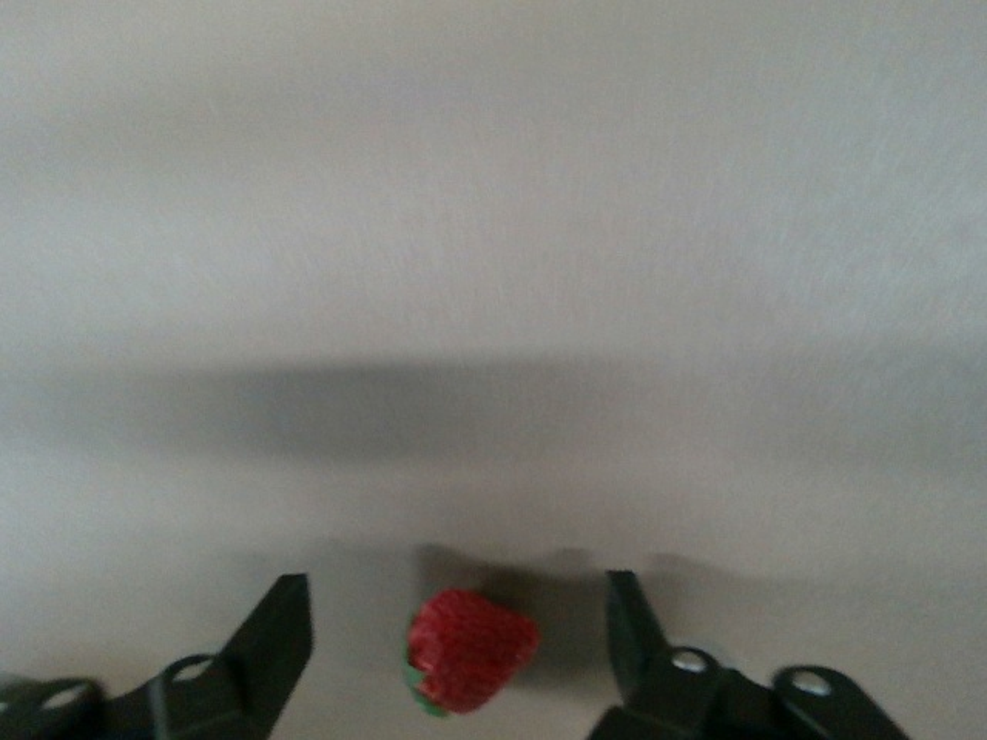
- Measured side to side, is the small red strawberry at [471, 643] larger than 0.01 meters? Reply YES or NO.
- YES.
